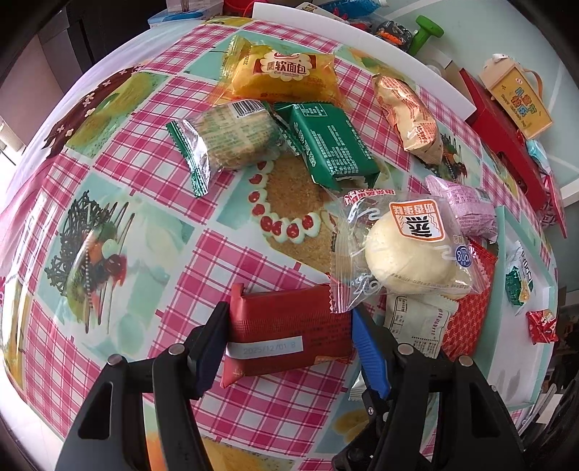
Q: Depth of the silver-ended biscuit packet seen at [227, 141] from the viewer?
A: About 12.1 centimetres.
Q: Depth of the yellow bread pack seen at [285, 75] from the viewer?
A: About 12.6 centimetres.
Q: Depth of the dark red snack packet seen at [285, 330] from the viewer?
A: About 10.1 centimetres.
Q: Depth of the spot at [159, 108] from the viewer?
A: About 14.1 centimetres.
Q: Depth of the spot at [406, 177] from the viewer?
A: About 16.8 centimetres.
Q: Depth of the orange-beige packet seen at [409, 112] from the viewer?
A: About 14.6 centimetres.
